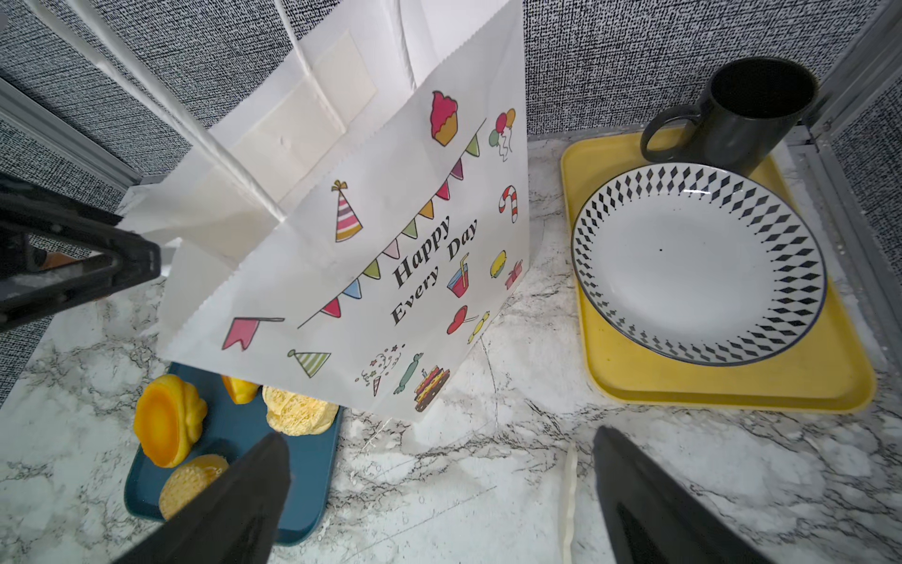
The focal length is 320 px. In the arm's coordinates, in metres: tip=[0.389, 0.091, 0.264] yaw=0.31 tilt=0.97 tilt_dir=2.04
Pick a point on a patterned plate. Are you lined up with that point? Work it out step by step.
Patterned plate: at (697, 262)
Going straight down, the gripper lands at: (497, 456)
Gap right in the picture ~ 0.224 m
Gap up in the picture ~ 0.170 m
Picture right, in the arm's axes = (cos(yaw), sin(yaw)) = (cos(0.31), sin(0.31)) = (0.952, 0.305)
Picture up, in the arm's axes = (-sin(yaw), cos(yaw)) = (-0.305, 0.952)
Move = gap right * picture right + gap up * picture up = 0.224 * (0.952, 0.305) + 0.170 * (-0.305, 0.952) = (0.161, 0.230) m
New position = tip + move = (0.389, 0.091) + (0.161, 0.230) = (0.550, 0.321) m
Length of the move = sqrt(0.161**2 + 0.230**2) = 0.281 m
Lined up (within 0.02 m)? 0.281 >= 0.02, so no
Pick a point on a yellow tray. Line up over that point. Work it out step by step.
Yellow tray: at (723, 390)
Going straight down, the gripper lands at: (497, 456)
Gap right in the picture ~ 0.210 m
Gap up in the picture ~ 0.051 m
Picture right, in the arm's axes = (cos(yaw), sin(yaw)) = (cos(0.31), sin(0.31)) = (0.952, 0.305)
Picture up, in the arm's axes = (-sin(yaw), cos(yaw)) = (-0.305, 0.952)
Move = gap right * picture right + gap up * picture up = 0.210 * (0.952, 0.305) + 0.051 * (-0.305, 0.952) = (0.184, 0.113) m
New position = tip + move = (0.389, 0.091) + (0.184, 0.113) = (0.573, 0.204) m
Length of the move = sqrt(0.184**2 + 0.113**2) = 0.216 m
Already lined up (within 0.02 m)? 0.216 >= 0.02, so no
